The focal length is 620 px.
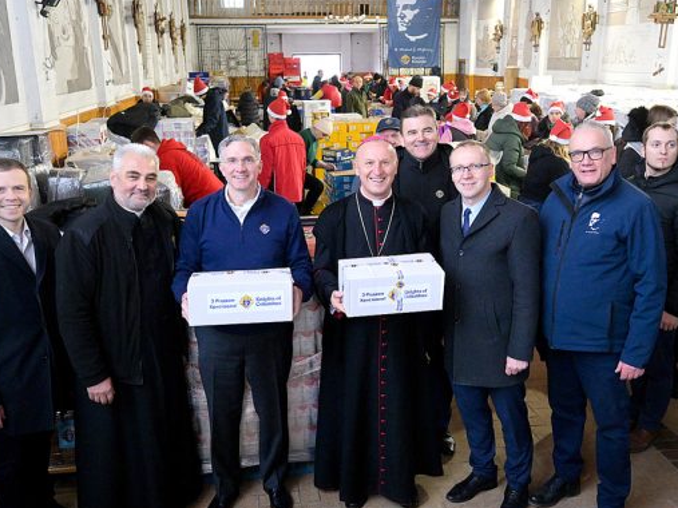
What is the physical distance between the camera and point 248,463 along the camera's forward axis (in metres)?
3.38

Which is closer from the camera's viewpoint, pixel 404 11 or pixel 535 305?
pixel 535 305

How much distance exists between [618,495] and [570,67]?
596 inches

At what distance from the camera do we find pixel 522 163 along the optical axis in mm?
6181

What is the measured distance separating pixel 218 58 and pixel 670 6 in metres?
18.1

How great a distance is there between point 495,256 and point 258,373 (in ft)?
4.02

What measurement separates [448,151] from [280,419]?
172 cm

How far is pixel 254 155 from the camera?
2.81 m

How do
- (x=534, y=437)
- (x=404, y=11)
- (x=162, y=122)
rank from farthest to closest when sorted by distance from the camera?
(x=404, y=11), (x=162, y=122), (x=534, y=437)

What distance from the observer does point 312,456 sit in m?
3.45

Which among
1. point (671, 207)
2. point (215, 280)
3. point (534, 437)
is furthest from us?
point (534, 437)

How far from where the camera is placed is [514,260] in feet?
8.95

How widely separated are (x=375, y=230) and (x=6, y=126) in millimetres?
4684

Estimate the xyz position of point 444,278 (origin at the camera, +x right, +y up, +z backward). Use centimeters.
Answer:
(47, -11, -281)

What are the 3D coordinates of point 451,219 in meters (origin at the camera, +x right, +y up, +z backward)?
(0.52, 0.16, -2.92)

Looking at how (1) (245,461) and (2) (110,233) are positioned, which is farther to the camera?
(1) (245,461)

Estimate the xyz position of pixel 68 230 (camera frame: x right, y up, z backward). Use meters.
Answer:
(-1.13, 0.10, -2.58)

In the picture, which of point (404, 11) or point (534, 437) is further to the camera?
point (404, 11)

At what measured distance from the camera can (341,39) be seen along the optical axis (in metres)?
30.0

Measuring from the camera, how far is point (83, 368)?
2.61 metres

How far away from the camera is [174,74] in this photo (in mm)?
18962

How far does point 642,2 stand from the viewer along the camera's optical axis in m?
12.5

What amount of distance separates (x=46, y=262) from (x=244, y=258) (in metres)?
0.85
